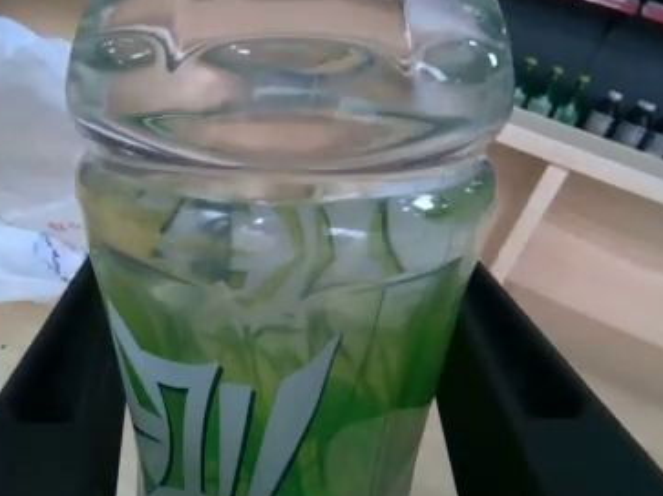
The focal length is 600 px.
Looking at this photo, what's the depth of the spot at (563, 30) in cm? Digits only.
Answer:
209.5
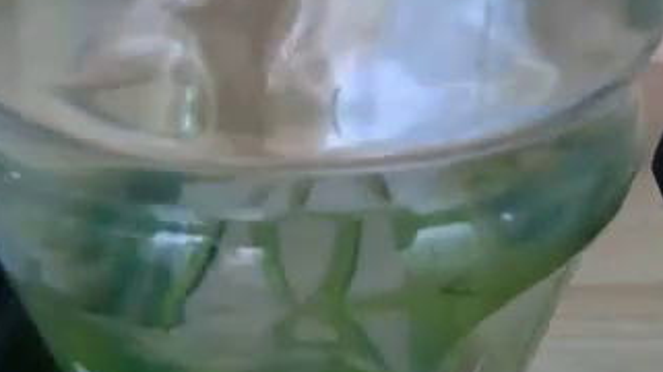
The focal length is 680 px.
Looking at this photo, what's the depth of the spot at (612, 246) in cm? Digits only.
Answer:
28.5
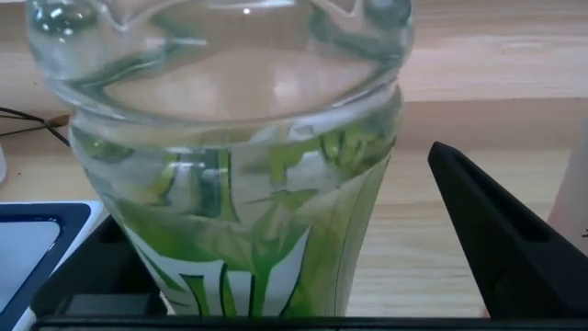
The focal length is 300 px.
Looking at this photo, what's the depth of the spot at (544, 148) in cm? Digits only.
Answer:
31.8
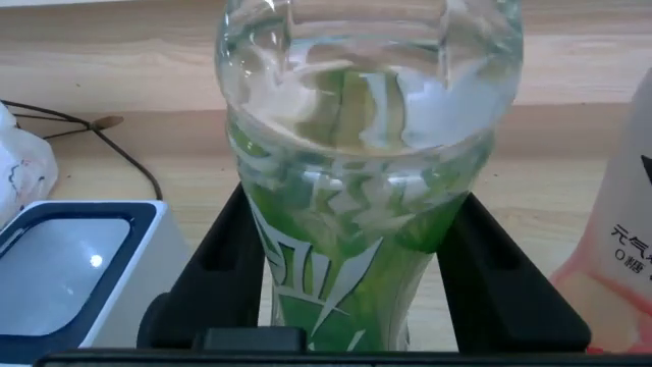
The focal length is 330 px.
Looking at this photo, what's the depth of the spot at (42, 274) in cm? Digits only.
Answer:
16.9
